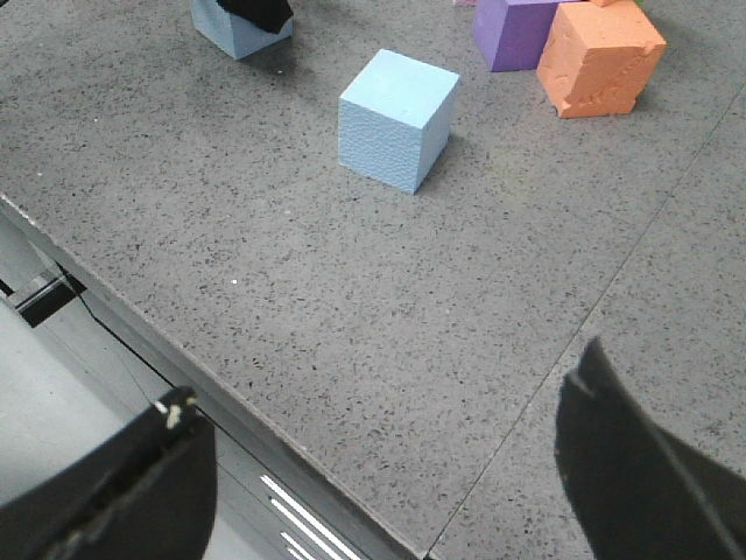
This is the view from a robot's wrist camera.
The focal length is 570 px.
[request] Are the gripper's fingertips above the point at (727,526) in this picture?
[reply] yes
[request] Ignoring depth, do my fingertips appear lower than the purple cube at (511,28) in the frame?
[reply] yes
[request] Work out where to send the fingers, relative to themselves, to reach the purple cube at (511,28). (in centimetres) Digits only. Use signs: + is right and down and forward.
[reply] [10.5, -8.6, 39.3]
